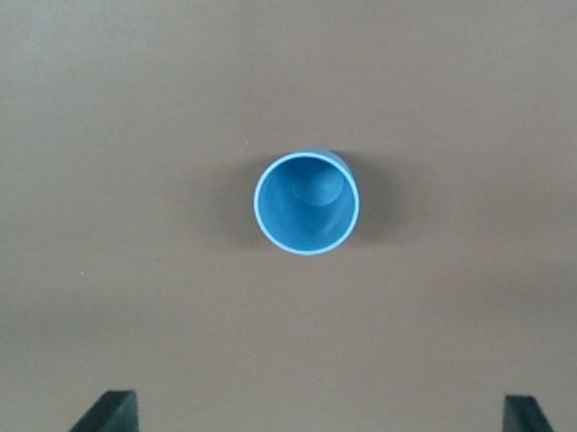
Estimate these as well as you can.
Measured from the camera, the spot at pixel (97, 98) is 57.6 cm away.
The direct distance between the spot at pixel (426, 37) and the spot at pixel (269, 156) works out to 17.6 cm.
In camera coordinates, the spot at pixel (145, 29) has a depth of 55.6 cm.
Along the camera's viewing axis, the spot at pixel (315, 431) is 63.1 cm out.
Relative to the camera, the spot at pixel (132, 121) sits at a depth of 57.8 cm.
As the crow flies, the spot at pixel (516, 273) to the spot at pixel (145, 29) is 40.4 cm.
